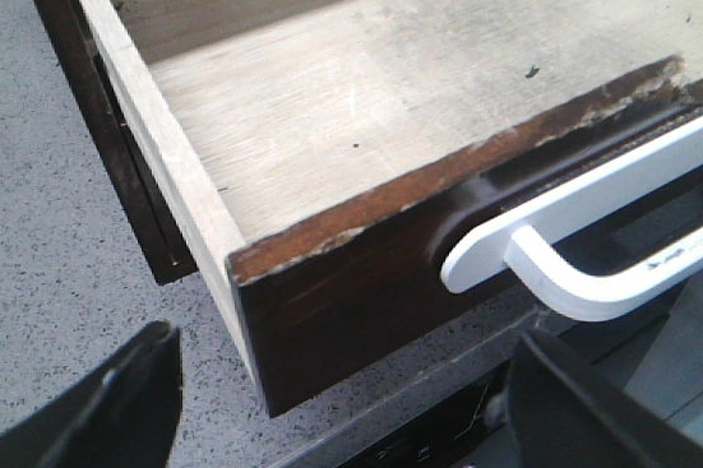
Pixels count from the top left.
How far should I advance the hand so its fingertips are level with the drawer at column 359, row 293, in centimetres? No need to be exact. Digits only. 5
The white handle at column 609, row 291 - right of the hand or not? yes
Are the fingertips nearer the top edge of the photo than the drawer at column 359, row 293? no
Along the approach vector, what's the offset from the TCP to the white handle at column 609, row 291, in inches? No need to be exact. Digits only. 2
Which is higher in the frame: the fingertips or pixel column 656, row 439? the fingertips
